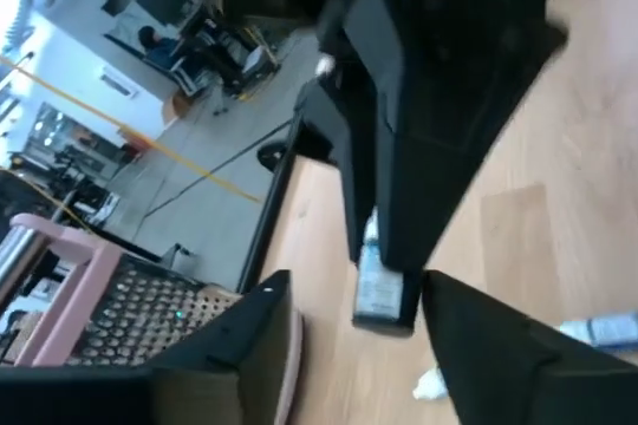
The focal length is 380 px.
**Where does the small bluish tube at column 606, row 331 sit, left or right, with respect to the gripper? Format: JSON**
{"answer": "right"}

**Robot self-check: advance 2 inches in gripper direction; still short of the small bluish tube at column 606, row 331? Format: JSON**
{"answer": true}

